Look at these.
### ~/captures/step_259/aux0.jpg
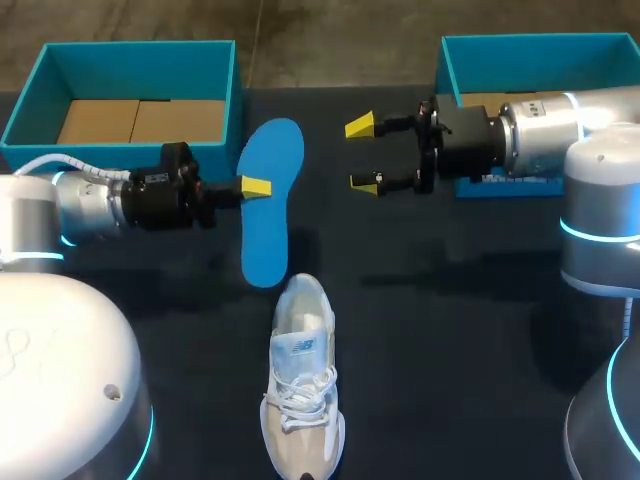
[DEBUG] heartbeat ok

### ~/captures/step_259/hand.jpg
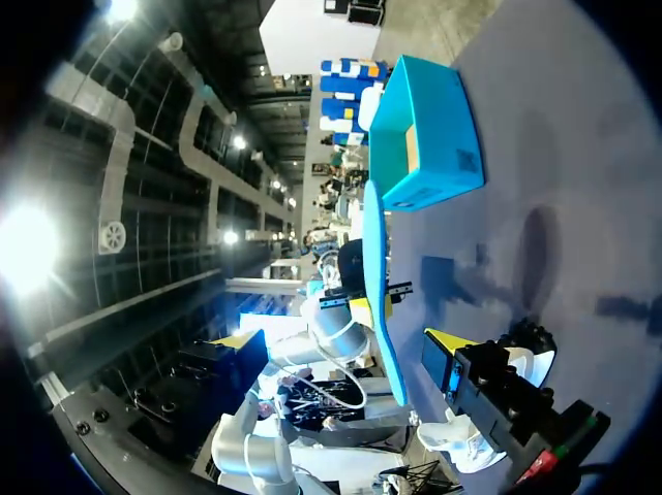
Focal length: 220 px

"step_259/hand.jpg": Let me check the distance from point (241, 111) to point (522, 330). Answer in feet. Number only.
26
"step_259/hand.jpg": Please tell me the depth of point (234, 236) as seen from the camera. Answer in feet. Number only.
21
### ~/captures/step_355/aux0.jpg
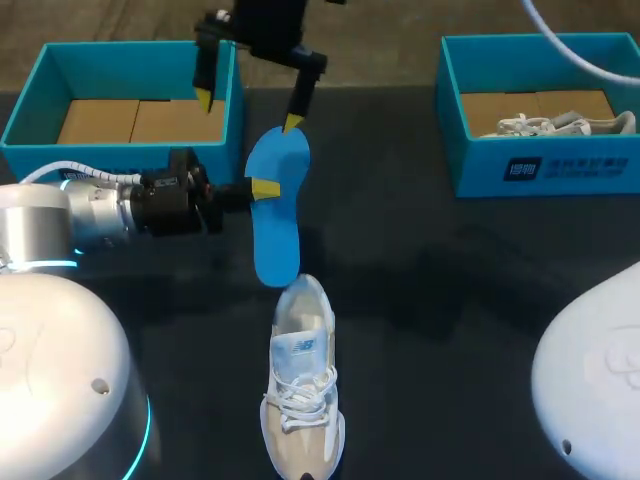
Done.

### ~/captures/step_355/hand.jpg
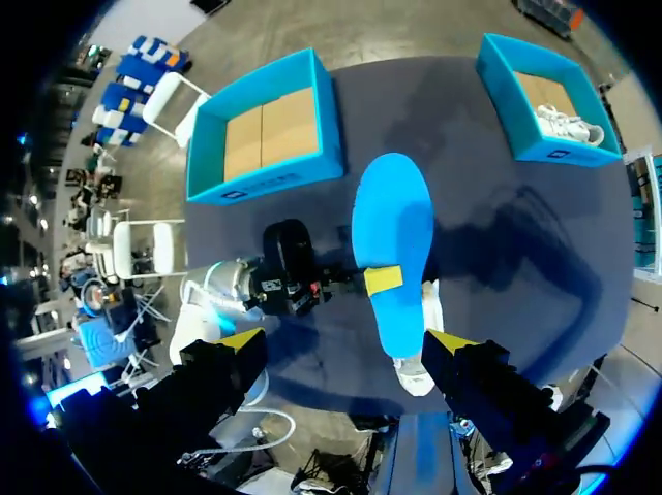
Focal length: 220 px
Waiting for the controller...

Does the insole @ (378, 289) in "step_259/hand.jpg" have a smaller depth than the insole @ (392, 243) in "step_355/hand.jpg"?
yes
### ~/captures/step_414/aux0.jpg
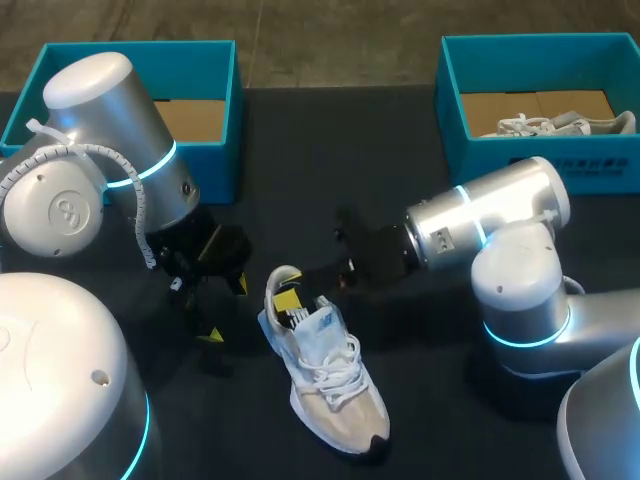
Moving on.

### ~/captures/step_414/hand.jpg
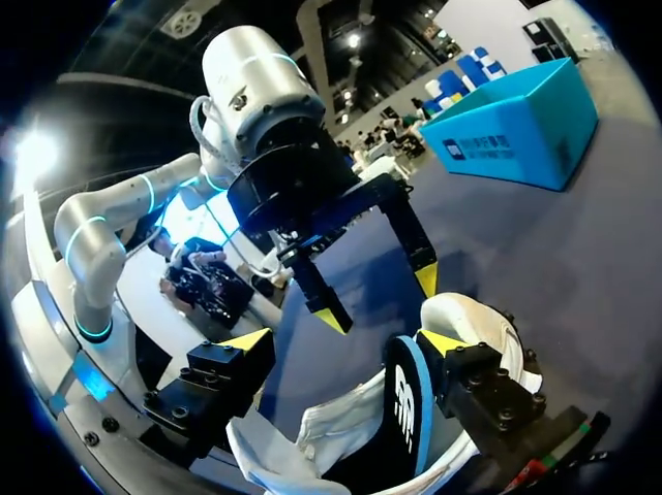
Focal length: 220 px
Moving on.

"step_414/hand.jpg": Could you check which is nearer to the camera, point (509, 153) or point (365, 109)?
point (509, 153)
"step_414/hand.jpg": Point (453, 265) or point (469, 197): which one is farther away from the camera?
point (469, 197)
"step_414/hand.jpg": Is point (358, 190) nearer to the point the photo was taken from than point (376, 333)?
yes
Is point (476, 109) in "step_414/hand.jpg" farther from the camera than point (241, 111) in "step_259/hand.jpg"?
no
